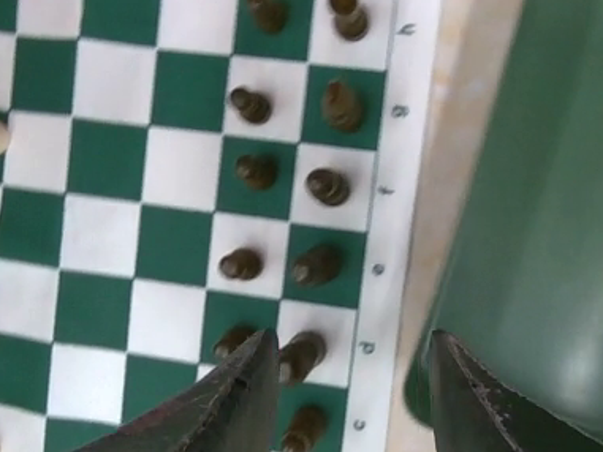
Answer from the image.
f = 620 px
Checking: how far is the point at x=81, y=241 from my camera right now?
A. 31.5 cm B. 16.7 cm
A.
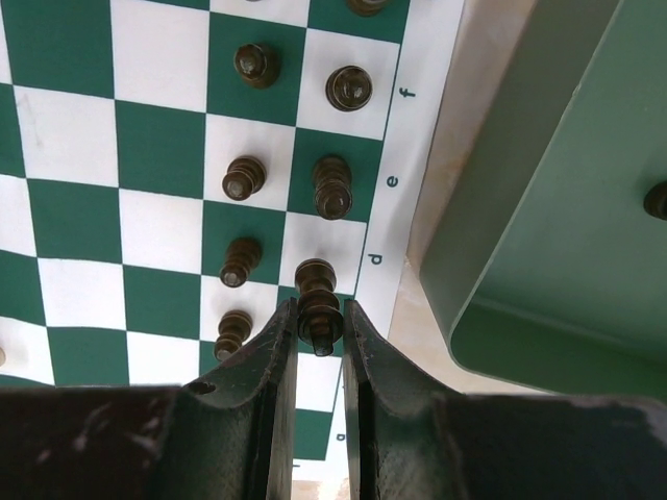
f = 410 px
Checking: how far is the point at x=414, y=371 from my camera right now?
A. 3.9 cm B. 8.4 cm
B.
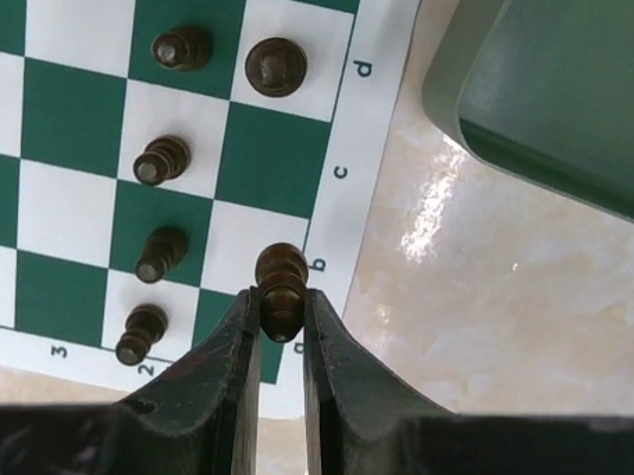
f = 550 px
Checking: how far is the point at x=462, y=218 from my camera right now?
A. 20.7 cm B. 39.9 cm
A.
